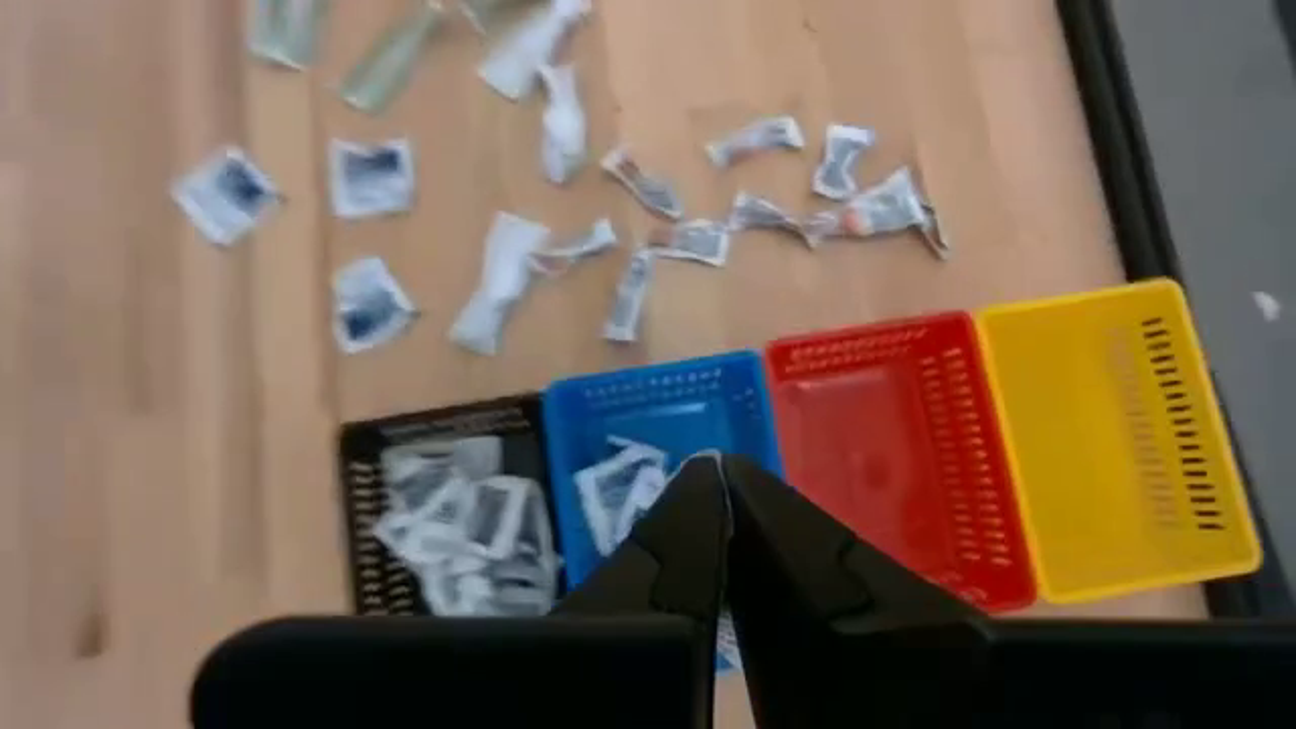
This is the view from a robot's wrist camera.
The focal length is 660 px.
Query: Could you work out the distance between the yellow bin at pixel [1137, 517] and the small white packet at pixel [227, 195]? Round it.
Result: roughly 58 cm
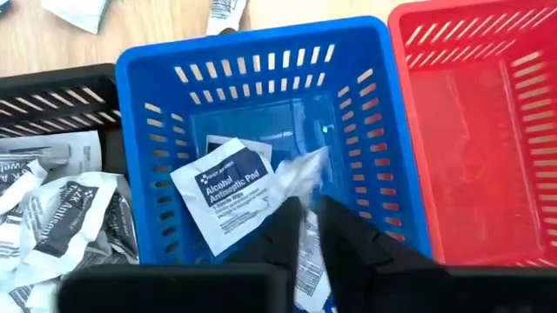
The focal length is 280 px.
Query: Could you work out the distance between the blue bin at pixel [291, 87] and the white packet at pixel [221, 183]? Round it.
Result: roughly 6 cm
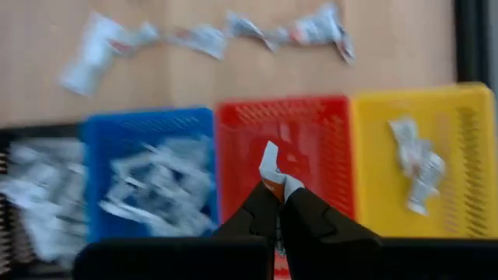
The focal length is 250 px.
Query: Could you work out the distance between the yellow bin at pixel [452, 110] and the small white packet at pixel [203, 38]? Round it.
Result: roughly 26 cm
